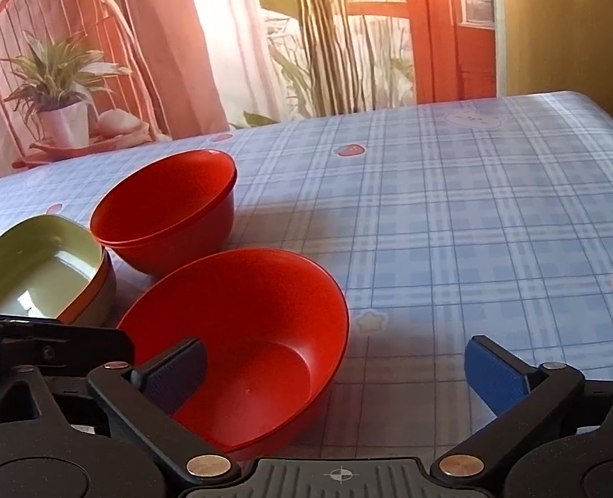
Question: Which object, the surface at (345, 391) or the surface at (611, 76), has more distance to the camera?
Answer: surface at (611, 76)

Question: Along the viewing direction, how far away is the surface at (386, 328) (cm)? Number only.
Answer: 23.3

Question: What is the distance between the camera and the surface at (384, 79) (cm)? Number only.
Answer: 52.7

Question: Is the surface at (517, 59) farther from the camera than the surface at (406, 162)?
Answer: yes

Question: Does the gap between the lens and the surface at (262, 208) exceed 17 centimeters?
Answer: yes

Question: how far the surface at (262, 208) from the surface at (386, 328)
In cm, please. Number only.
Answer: 17.0

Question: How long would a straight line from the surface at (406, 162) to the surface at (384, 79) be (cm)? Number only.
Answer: 21.4

